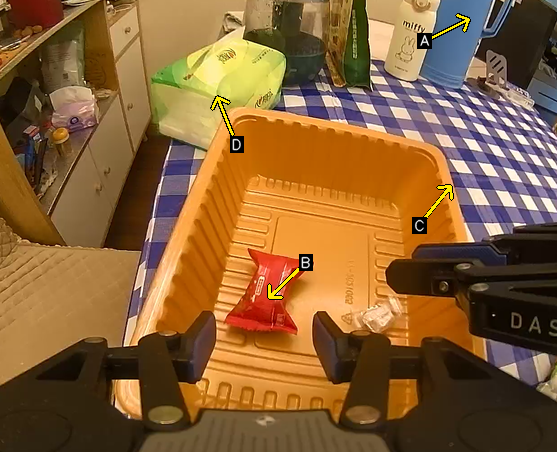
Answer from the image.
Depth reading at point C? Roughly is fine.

27 cm

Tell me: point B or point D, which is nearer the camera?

point B

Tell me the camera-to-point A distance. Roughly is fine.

46 cm

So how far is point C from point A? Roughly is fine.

45 cm

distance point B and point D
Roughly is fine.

19 cm

